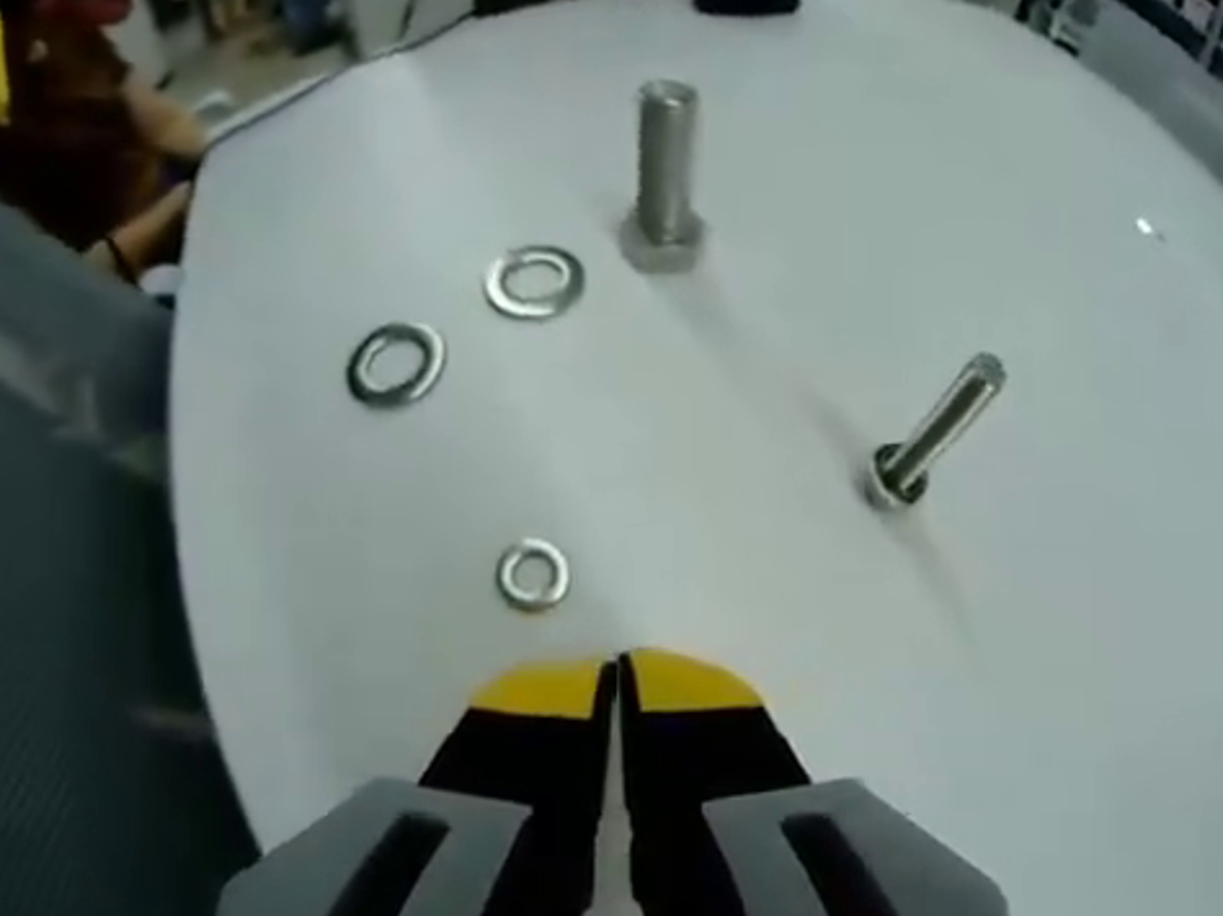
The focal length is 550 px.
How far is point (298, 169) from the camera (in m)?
0.262
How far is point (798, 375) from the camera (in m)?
0.169
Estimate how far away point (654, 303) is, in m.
0.188
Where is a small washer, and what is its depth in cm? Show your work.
Pixel: (530, 576)
Endpoints: (532, 537), (532, 610)
Apparent size = 610 - 537 = 73 px
Actual size ≈ 1.9 cm
Distance = focal length * actual size / apparent size = 550 * 1.9 / 73 = 14.3 cm
